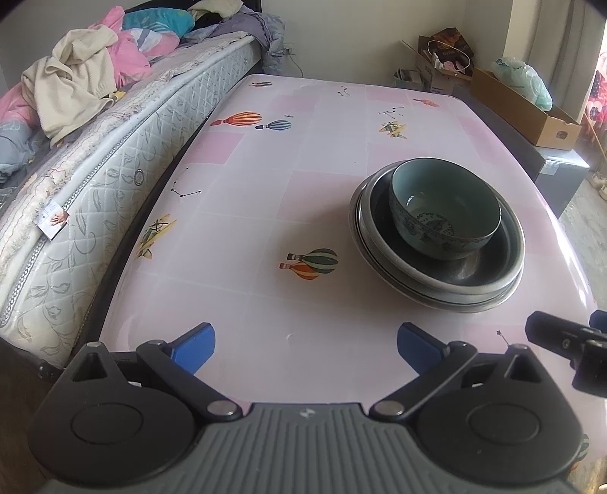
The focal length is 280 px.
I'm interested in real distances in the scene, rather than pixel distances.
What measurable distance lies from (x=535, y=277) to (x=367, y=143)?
315 mm

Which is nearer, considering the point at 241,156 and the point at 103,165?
the point at 241,156

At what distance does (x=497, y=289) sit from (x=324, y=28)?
1.939 m

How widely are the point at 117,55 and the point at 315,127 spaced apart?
84.0 centimetres

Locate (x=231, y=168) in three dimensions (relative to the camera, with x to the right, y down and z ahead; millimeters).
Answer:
(-107, -131, 382)

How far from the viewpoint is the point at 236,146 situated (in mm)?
419

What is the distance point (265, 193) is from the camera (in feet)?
1.142

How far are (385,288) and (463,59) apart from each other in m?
1.731

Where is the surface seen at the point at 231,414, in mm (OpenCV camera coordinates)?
(-17, 36, 58)

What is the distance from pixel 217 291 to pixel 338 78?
6.347ft

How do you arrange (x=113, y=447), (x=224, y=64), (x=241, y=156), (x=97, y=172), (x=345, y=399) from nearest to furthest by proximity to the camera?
(x=113, y=447), (x=345, y=399), (x=241, y=156), (x=97, y=172), (x=224, y=64)

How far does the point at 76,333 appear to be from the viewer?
432 millimetres

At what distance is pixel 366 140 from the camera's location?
1.396ft

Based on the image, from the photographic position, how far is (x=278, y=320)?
246mm

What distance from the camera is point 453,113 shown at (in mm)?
516

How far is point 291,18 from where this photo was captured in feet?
4.411

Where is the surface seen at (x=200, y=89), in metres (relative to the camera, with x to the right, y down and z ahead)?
(-0.388, -0.627, 0.853)

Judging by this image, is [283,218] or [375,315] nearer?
[375,315]

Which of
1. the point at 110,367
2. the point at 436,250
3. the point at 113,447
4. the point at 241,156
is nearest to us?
the point at 113,447

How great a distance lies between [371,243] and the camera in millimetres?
237

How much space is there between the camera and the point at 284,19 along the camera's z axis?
1.348m

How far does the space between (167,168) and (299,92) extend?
1.505ft

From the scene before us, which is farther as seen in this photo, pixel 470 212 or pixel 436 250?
pixel 470 212
